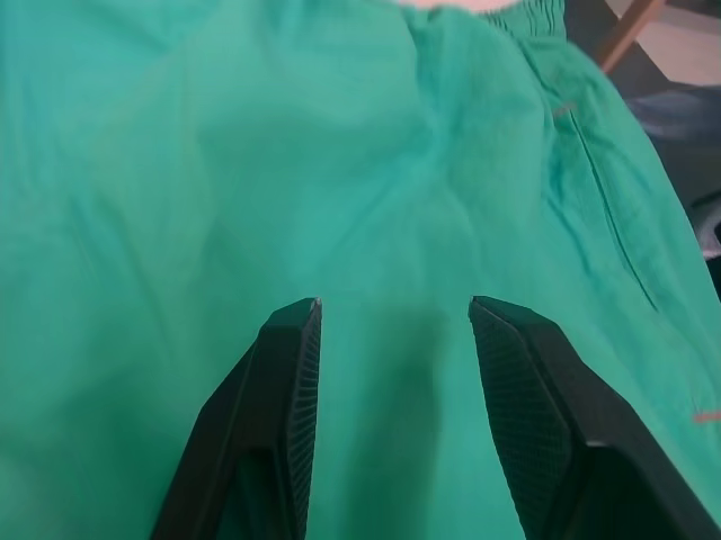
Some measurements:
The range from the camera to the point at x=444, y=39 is 0.171 m.
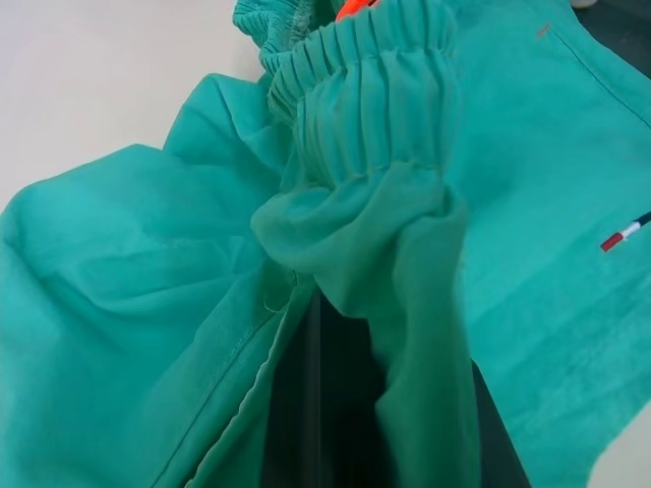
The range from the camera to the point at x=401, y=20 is 0.068 m.
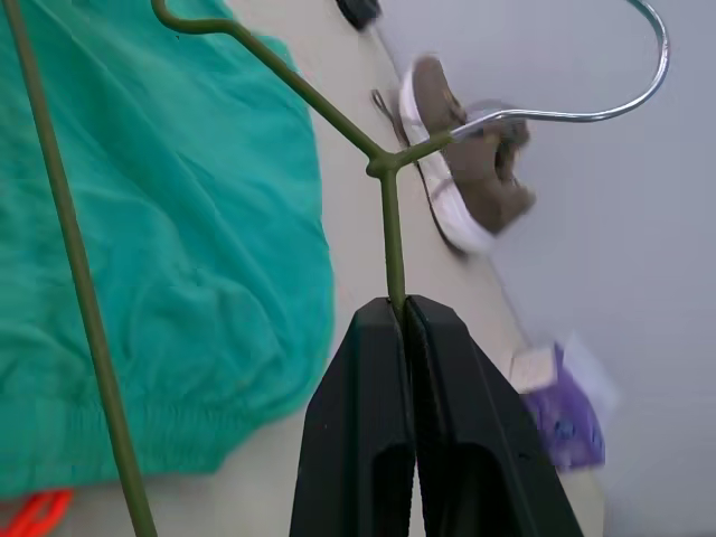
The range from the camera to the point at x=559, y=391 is 0.493 m.
